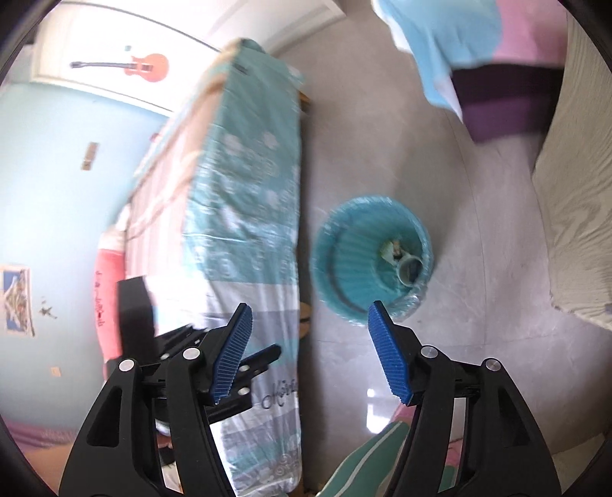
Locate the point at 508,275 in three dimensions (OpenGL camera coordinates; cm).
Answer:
(50.6, -6.3, -43.8)

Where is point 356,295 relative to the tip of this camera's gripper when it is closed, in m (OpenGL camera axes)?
(0.107, -0.066, -0.402)

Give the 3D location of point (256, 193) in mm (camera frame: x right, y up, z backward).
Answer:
(-144, 156, -620)

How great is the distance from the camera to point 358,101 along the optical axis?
0.768 m

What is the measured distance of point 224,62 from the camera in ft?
1.918

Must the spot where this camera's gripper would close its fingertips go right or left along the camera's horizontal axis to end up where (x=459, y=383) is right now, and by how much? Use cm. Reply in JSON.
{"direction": "right", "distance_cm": 5.3}

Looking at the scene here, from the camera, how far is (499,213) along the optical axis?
46.5 cm

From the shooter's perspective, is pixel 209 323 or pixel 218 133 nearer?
pixel 209 323

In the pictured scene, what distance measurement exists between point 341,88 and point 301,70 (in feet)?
1.247

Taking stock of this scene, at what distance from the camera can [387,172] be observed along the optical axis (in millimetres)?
681

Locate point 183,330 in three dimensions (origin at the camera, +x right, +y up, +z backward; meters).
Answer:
(-0.140, -0.089, -0.224)

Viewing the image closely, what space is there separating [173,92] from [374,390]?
2331 mm

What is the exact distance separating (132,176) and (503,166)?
7.354ft

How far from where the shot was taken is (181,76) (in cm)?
123.9

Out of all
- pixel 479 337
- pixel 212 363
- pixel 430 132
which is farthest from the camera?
pixel 430 132

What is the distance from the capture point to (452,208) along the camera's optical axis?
0.551 m

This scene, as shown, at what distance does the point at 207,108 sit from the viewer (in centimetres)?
57.0

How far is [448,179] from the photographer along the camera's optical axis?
0.562 m

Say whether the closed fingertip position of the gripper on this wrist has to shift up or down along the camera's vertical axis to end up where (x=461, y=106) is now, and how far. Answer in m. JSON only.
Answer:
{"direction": "up", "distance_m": 0.341}

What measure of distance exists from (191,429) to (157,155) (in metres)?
1.279

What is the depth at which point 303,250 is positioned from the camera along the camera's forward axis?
856 millimetres

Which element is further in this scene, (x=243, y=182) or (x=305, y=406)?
(x=305, y=406)

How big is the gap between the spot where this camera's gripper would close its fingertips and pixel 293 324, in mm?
574

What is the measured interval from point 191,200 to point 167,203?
0.206m

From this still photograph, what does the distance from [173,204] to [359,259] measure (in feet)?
1.812

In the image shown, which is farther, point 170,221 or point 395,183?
point 395,183

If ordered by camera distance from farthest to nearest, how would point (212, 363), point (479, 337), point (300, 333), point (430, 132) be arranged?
point (300, 333), point (430, 132), point (479, 337), point (212, 363)
